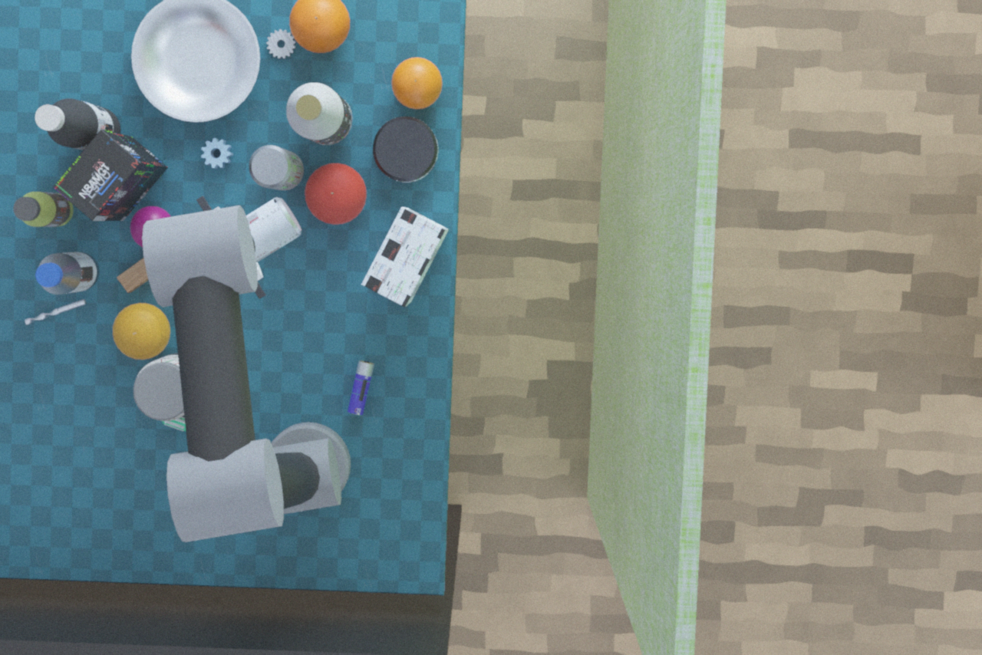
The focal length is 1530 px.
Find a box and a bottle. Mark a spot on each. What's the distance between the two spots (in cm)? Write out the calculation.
Box: at (405, 256), depth ≈ 188.8 cm
Bottle: at (75, 122), depth ≈ 185.7 cm
Difference in the image plane ≈ 43.0 cm
Depth difference = 188.8 − 185.7 = 3.1 cm
Straight-line distance = √(difference in the image plane² + depth difference²) = √(43.0² + 3.1²) = 43.1 cm
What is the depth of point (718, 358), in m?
2.902
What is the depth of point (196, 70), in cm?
202.1
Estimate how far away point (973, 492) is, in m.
2.919
